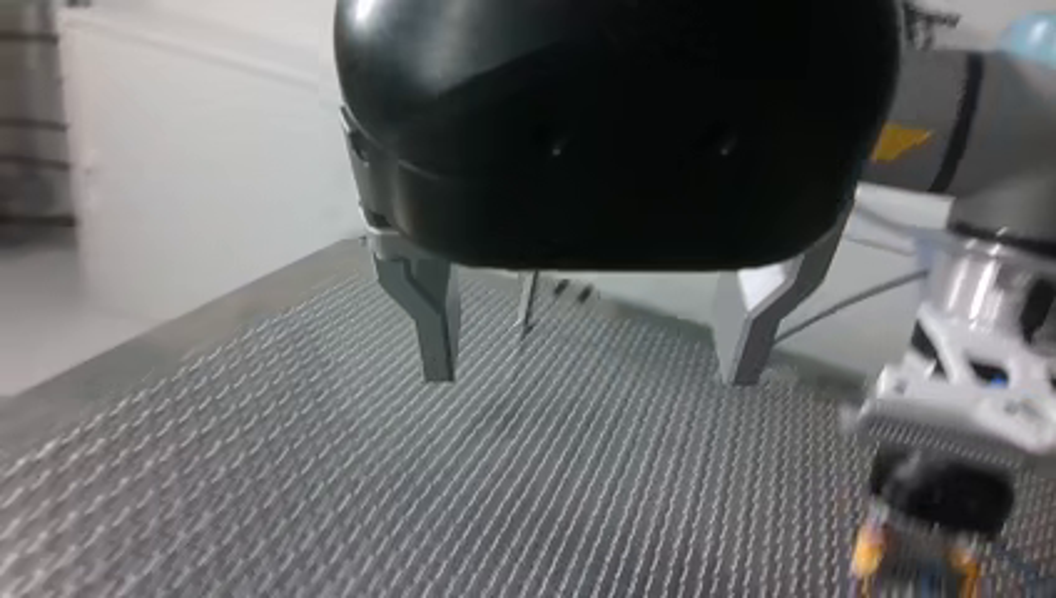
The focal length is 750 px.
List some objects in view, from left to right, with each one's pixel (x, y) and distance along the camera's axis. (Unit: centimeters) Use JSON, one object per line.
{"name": "thin metal rod", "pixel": [6, 123], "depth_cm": 183.2}
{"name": "white cabinet", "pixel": [210, 158], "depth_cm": 157.1}
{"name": "thin metal rod", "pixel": [526, 307], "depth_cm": 76.7}
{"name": "small black part", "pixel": [952, 497], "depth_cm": 41.6}
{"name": "small black part", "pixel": [960, 138], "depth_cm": 35.1}

